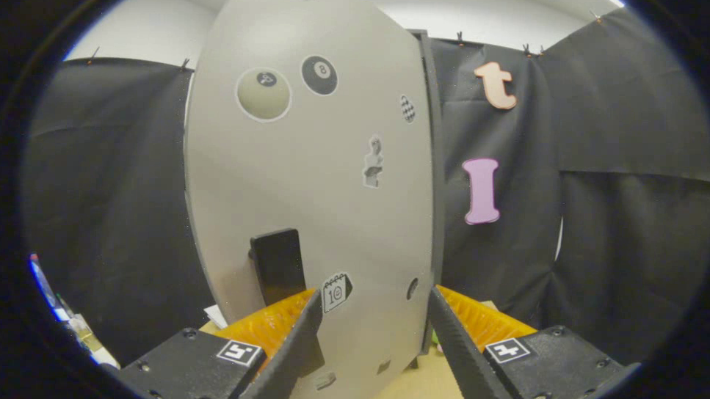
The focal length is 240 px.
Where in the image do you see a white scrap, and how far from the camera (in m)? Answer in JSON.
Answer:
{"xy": [216, 315], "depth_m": 0.628}

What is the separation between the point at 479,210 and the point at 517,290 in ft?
1.899

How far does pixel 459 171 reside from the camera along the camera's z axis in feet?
3.015

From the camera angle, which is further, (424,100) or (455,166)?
(455,166)

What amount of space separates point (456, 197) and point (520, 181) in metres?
0.331

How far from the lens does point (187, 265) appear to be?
3.051 feet

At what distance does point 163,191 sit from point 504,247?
1.626 meters

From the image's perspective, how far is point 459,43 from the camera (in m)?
0.860

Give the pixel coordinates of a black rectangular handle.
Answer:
(276, 266)

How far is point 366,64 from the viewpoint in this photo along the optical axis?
0.824ft

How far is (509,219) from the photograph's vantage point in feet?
3.002

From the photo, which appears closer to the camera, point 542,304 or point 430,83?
point 430,83

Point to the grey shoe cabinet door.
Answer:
[310,174]

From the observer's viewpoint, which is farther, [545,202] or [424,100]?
[545,202]

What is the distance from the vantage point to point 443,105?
0.901 metres

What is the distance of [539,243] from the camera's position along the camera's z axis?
34.99 inches

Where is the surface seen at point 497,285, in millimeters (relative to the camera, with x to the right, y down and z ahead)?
(703, 491, 972)

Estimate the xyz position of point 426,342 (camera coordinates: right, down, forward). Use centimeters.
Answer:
(16.2, 38.3, 44.7)

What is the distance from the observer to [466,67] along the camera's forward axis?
0.867m

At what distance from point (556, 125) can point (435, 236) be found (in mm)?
1019
